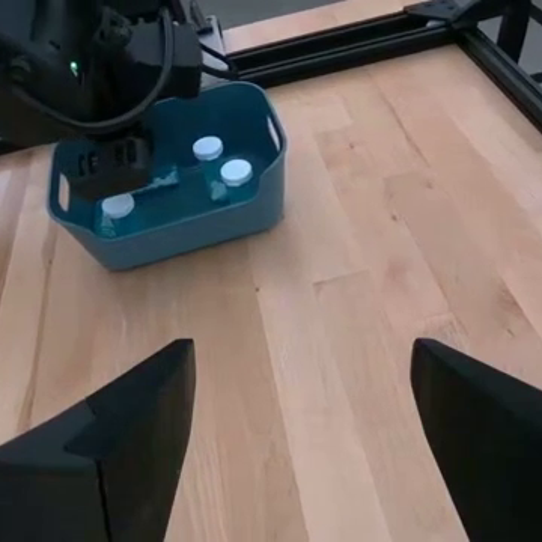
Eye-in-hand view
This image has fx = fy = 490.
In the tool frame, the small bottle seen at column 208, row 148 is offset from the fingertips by 0.056 metres left, 0.004 metres up and 0.385 metres forward.
